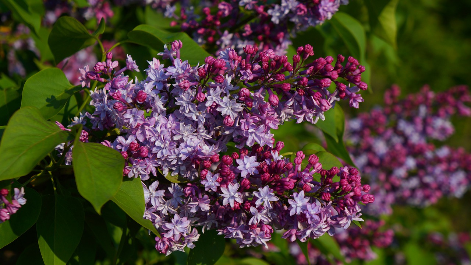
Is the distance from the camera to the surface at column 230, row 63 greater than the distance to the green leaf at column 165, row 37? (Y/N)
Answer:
N.
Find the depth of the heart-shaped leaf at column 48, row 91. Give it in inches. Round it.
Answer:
13 inches.
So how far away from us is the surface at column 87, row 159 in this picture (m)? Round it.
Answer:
0.27 meters.
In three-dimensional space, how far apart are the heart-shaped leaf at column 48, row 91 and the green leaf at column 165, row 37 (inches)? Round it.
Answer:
3 inches.
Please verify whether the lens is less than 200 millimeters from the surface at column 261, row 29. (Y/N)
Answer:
N.
